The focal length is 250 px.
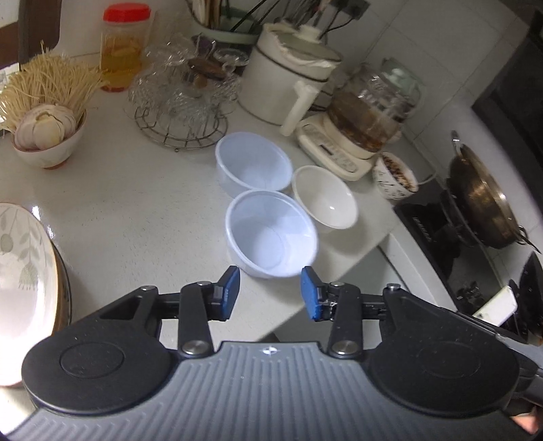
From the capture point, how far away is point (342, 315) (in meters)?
0.08

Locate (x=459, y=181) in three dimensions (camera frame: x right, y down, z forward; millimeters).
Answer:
(508, -85, 548)

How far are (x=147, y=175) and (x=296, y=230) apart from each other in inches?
8.67

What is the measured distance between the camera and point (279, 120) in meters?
0.51

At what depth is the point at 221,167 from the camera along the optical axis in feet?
1.08

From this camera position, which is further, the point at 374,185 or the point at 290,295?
the point at 374,185

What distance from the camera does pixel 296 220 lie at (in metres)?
0.34

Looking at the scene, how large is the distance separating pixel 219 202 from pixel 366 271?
0.41 meters

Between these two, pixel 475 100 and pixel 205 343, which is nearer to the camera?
pixel 205 343

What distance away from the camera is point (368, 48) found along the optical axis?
0.87m

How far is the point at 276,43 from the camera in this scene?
38.8cm

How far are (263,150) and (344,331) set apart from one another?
0.36m

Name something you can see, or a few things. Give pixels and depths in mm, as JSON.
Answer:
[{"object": "white speckled counter", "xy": [136, 204], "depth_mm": 294}, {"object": "opaque white round bowl", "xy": [324, 197], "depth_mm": 435}, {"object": "translucent bluish plastic bowl", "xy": [272, 234], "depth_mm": 355}, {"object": "white electric cooker", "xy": [288, 81], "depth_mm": 433}]

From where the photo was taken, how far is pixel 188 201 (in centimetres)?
33.2

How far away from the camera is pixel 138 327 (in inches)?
2.47

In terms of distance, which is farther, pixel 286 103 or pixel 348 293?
pixel 286 103

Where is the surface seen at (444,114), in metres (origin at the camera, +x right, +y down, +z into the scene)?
(0.688, -0.392, 0.785)

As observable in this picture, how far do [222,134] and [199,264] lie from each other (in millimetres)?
247
